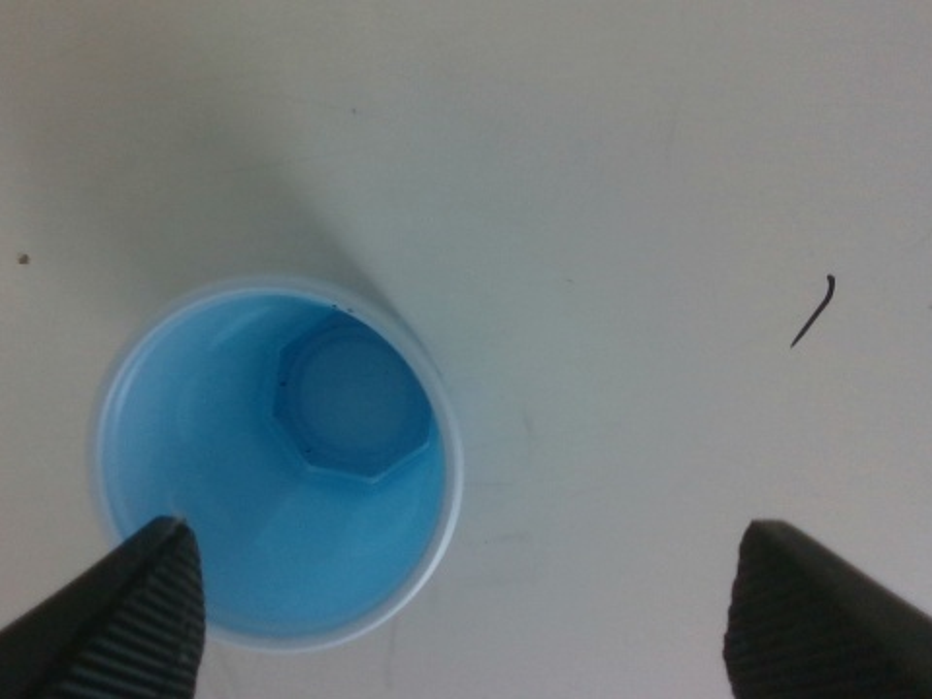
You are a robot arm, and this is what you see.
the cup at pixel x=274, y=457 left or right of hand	left
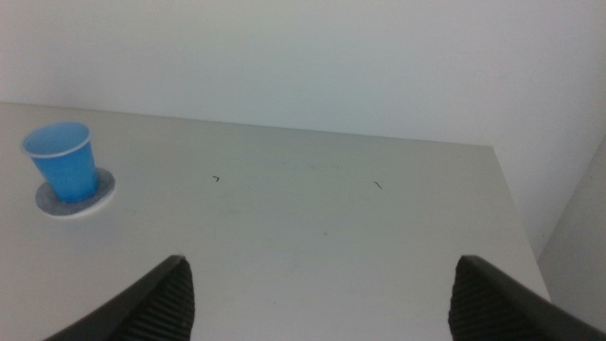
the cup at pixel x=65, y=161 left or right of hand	left
